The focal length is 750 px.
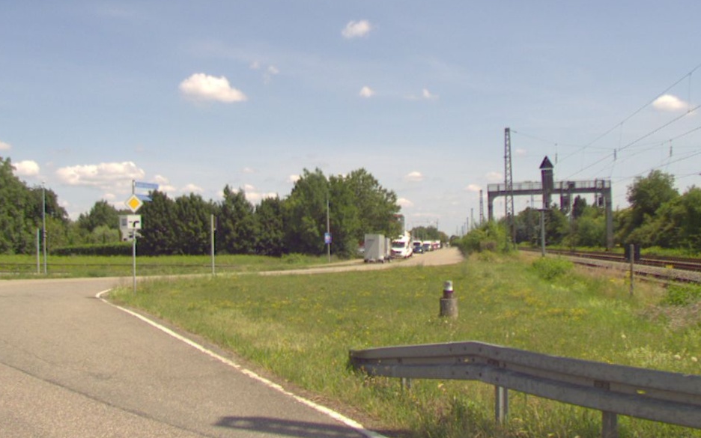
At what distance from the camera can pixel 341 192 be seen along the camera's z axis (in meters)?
78.6

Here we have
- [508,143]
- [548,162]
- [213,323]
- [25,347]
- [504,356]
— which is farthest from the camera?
[508,143]

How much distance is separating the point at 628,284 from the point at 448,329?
9.74 meters

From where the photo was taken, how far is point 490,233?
217 ft

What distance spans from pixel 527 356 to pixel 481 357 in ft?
2.15

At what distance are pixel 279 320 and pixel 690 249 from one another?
71.3 m

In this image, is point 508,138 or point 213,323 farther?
point 508,138

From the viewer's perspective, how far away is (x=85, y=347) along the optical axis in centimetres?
1120

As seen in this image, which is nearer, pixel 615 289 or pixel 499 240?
pixel 615 289

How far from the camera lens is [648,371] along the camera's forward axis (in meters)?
9.12

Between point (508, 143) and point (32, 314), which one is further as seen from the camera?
point (508, 143)

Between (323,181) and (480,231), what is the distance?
18760 millimetres

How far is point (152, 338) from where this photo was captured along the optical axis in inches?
491

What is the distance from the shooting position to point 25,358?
33.4 ft

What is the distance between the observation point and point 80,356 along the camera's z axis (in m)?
10.4

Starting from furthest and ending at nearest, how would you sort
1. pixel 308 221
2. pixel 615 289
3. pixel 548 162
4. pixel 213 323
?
pixel 308 221
pixel 548 162
pixel 615 289
pixel 213 323

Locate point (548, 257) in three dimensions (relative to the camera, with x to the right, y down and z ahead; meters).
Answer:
(11.42, 2.17, 44.86)

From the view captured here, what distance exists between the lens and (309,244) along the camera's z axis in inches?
3096

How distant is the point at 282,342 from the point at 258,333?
1283mm

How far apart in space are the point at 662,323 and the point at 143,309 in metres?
11.3

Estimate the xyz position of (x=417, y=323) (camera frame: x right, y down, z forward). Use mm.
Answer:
(1372, 2139, 15818)

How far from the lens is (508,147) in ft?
206

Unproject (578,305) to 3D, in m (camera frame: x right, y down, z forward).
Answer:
(6.50, 2.41, 22.16)
